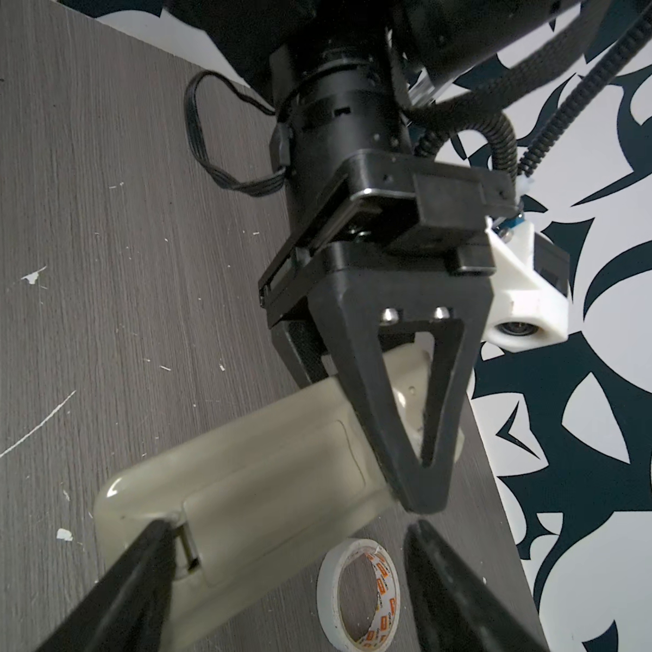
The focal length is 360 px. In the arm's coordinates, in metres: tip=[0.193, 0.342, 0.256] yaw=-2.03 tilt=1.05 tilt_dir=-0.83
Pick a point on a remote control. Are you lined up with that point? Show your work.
Remote control: pixel (244, 485)
Going straight down, the gripper lands at: (259, 538)
Gap right in the picture: about -0.006 m
Gap up in the picture: about 0.013 m
Picture right, in the arm's axes = (cos(yaw), sin(yaw)) = (cos(-2.03), sin(-2.03)) = (-0.443, -0.896)
Picture up, in the arm's axes = (-sin(yaw), cos(yaw)) = (0.896, -0.443)
Move = gap right * picture right + gap up * picture up = -0.006 * (-0.443, -0.896) + 0.013 * (0.896, -0.443) = (0.014, 0.000) m
New position = tip + move = (0.193, 0.342) + (0.014, 0.000) = (0.207, 0.342) m
Length of the move = sqrt(0.014^2 + 0.000^2) = 0.014 m
Lined up (within 0.02 m)? 0.014 < 0.02, so yes
